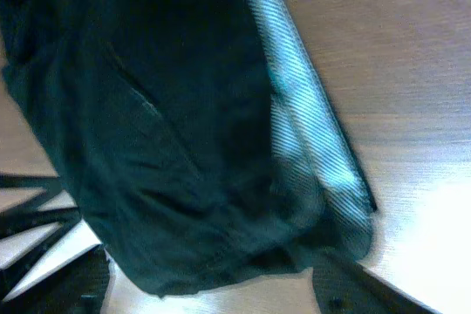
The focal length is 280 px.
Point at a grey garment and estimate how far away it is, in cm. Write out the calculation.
Location: (315, 160)
Opposite edges: (263, 47), (358, 257)
Size in pixels = √((358 − 263)² + (257 − 47)²) = 230 px
Actual size ≈ 16.6 cm
Depth = focal length × actual size / size in pixels = 280 × 16.6 / 230 = 20.2 cm
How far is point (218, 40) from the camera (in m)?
0.20
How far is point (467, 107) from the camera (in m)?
0.16
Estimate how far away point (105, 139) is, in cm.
25.4
